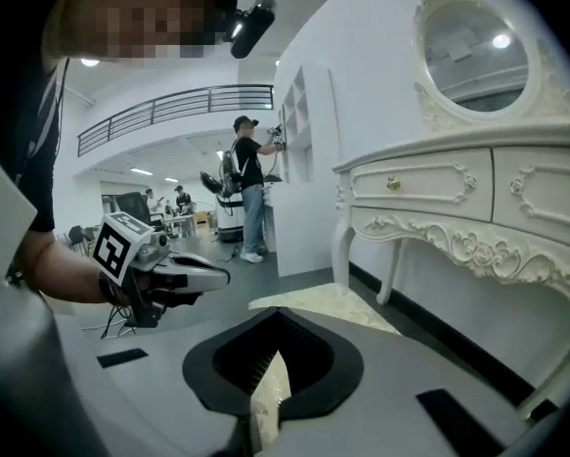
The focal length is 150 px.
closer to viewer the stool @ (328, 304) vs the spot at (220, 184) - the stool @ (328, 304)
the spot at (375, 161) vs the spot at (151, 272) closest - the spot at (151, 272)
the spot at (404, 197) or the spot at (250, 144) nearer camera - the spot at (404, 197)
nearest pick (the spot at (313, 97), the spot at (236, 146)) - the spot at (313, 97)
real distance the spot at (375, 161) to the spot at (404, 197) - 0.126 m
